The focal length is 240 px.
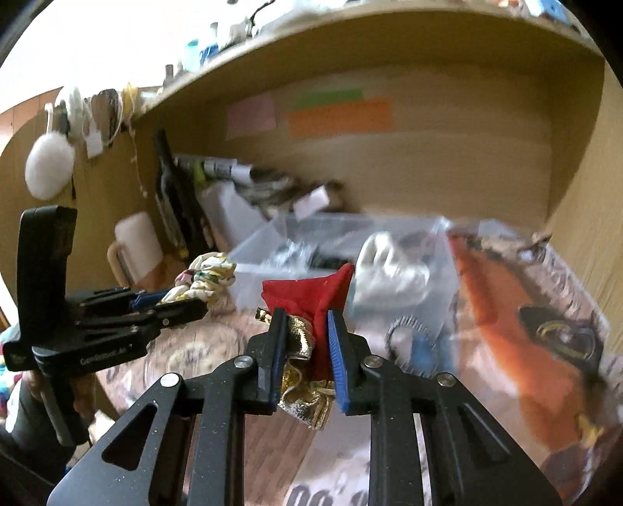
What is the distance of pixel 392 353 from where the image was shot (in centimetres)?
20.6

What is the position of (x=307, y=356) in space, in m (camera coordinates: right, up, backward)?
(0.001, -0.045, -0.104)

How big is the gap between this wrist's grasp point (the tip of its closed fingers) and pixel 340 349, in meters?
0.046

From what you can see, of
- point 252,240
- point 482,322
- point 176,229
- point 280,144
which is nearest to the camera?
point 482,322

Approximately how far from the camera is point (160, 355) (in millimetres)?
236

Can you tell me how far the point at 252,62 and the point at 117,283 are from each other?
0.460m

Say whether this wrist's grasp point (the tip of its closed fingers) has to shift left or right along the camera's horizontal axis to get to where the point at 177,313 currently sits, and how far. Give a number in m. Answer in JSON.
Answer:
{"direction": "left", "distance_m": 0.092}

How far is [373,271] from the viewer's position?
224mm

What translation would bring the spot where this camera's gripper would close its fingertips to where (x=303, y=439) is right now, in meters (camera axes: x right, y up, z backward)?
(-0.003, -0.104, -0.017)

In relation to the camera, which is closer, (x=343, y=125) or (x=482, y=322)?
(x=482, y=322)

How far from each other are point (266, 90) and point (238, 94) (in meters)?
0.063

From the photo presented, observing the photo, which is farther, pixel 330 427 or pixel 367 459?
pixel 330 427

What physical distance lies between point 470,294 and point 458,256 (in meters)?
0.103

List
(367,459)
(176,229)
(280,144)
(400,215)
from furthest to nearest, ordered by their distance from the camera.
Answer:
(280,144) > (400,215) > (176,229) > (367,459)

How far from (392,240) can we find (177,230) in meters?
0.350

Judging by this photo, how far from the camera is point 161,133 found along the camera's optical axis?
0.324m

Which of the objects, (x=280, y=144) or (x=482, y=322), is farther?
(x=280, y=144)

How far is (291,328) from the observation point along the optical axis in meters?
0.113

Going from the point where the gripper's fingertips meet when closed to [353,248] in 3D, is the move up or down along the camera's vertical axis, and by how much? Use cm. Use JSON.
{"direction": "up", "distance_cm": 5.3}

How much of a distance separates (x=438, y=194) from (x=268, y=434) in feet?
1.426

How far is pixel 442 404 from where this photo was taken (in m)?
0.053

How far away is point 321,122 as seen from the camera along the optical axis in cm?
40.9

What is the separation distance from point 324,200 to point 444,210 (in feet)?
0.737

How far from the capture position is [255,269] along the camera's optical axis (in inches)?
10.02

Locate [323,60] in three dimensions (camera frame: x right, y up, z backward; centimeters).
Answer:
(2.7, 29.9, -27.3)

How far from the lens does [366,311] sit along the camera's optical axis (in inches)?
9.07

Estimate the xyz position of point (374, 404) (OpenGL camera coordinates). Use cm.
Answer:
(2.1, -4.4, -6.0)
